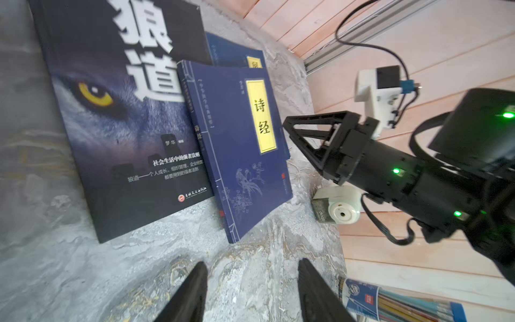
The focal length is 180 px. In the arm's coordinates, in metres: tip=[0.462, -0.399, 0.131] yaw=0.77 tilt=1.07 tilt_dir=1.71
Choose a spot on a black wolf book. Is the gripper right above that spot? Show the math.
Black wolf book: at (113, 45)
Where the gripper would land: (165, 250)
Error right in the picture ≈ -0.074 m
Error up in the picture ≈ 0.151 m
Picture right, in the arm's axes = (cos(yaw), sin(yaw)) = (cos(0.77), sin(0.77)) = (0.718, 0.696)
Picture up, in the arm's axes = (-sin(yaw), cos(yaw)) = (-0.696, 0.718)
Move = error right × picture right + error up × picture up = -0.074 × (0.718, 0.696) + 0.151 × (-0.696, 0.718) = (-0.158, 0.057) m
Target = tip + move = (0.462, -0.399) + (-0.158, 0.057) = (0.304, -0.342) m
Length of the move = √((-0.158)² + 0.057²) = 0.168 m
Lined up (within 0.02 m)? 0.168 ≥ 0.02, so no
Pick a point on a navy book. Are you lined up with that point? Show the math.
Navy book: at (228, 94)
Where the gripper would land: (165, 250)
Error right in the picture ≈ 0.031 m
Error up in the picture ≈ 0.155 m
Picture right, in the arm's axes = (cos(yaw), sin(yaw)) = (cos(0.77), sin(0.77)) = (0.718, 0.696)
Picture up, in the arm's axes = (-sin(yaw), cos(yaw)) = (-0.696, 0.718)
Move = error right × picture right + error up × picture up = 0.031 × (0.718, 0.696) + 0.155 × (-0.696, 0.718) = (-0.086, 0.133) m
Target = tip + move = (0.462, -0.399) + (-0.086, 0.133) = (0.376, -0.266) m
Length of the move = √((-0.086)² + 0.133²) = 0.158 m
Lined up (within 0.02 m)? 0.158 ≥ 0.02, so no
